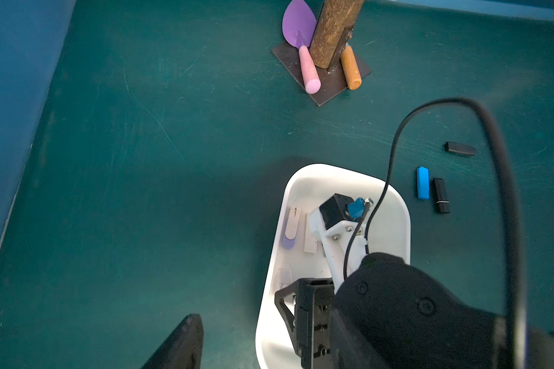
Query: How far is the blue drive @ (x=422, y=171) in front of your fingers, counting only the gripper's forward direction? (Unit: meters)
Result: Still 0.261 meters.
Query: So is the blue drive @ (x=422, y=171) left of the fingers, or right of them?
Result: From what I can see, right.
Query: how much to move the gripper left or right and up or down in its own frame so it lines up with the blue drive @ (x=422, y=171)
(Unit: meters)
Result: The gripper should go 0.257 meters to the right and 0.045 meters down.
